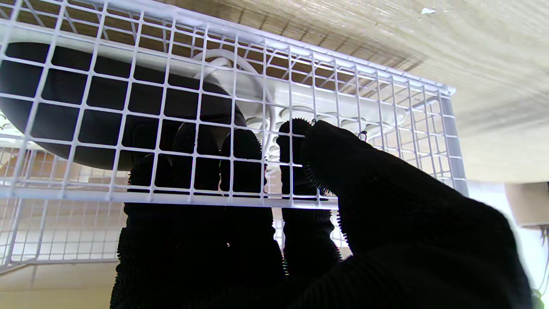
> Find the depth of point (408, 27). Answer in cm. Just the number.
13.4
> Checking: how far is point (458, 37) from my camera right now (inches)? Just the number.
5.5
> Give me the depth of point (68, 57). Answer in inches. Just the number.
4.2
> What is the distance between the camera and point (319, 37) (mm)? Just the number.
143
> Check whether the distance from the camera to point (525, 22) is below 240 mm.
Yes
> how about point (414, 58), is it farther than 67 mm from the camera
Yes
